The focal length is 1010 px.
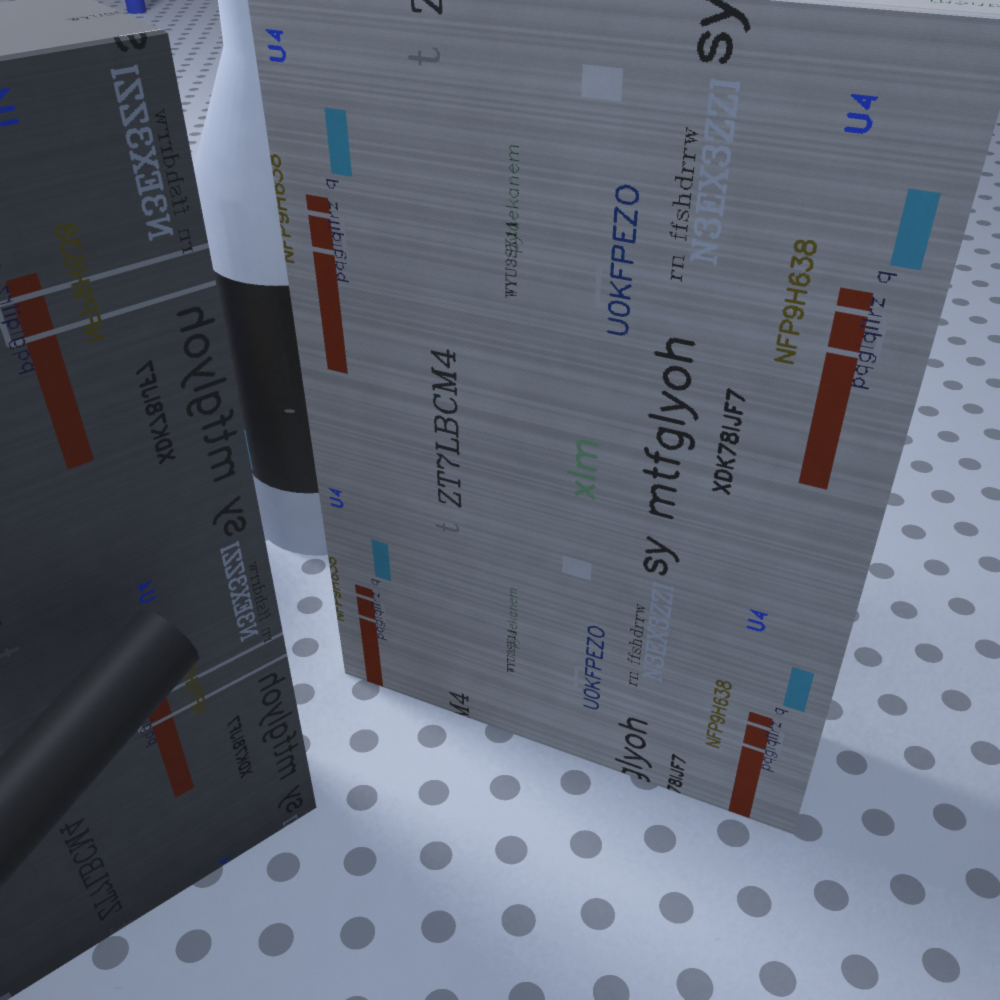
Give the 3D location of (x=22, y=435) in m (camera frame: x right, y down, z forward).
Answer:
(-0.117, -0.016, 0.247)

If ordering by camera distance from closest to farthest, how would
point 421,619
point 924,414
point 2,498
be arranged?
point 2,498
point 421,619
point 924,414

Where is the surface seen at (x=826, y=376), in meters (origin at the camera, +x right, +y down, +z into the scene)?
(0.089, -0.034, 0.275)

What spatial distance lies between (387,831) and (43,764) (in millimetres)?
168

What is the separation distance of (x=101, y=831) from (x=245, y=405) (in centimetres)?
21.3

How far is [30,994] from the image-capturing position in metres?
0.339

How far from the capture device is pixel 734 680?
0.353m

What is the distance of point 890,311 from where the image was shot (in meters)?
0.257

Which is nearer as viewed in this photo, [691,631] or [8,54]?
[8,54]

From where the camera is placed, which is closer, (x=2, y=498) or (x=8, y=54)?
(x=8, y=54)

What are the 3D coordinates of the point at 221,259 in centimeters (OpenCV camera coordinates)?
(-11.9, -10.2, 43.0)

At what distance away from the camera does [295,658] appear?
1.512 ft

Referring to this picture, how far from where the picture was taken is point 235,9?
38.4cm

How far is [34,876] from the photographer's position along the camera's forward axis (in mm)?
318

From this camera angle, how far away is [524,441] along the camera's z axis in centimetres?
33.3

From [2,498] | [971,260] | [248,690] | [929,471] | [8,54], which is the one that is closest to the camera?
[8,54]

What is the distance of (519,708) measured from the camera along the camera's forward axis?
1.355 ft

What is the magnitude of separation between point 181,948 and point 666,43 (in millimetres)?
325

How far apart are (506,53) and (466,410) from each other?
0.114 m

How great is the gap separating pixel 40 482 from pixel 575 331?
0.153m

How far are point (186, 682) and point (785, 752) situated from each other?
0.685 feet

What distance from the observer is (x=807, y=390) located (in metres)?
0.279
